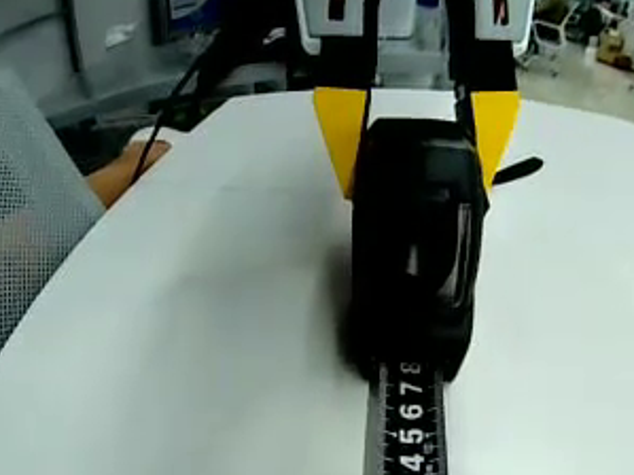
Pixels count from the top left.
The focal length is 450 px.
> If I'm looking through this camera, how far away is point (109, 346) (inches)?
around 8.1 inches
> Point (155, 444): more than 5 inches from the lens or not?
yep
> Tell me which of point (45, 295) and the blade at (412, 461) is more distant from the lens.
point (45, 295)
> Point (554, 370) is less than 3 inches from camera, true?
nope
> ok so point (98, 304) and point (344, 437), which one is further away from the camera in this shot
point (98, 304)
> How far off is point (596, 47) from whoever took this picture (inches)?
around 156.8 inches
